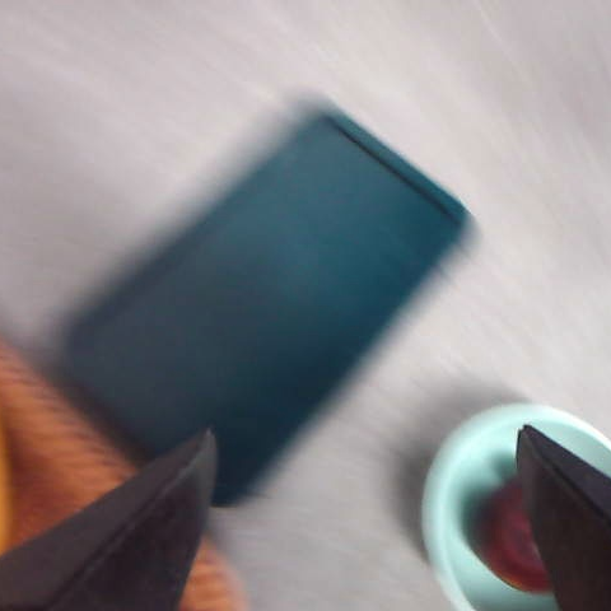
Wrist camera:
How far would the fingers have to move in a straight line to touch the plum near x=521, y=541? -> About 20.5 centimeters
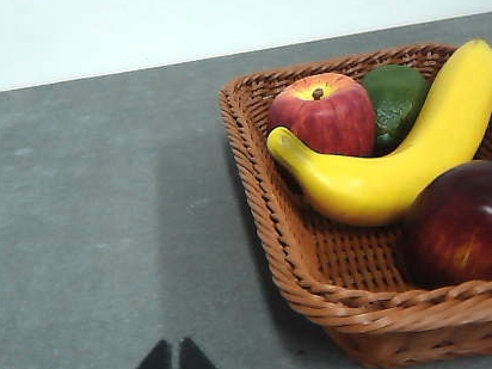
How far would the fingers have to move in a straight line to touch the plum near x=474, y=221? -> About 18.0 centimeters
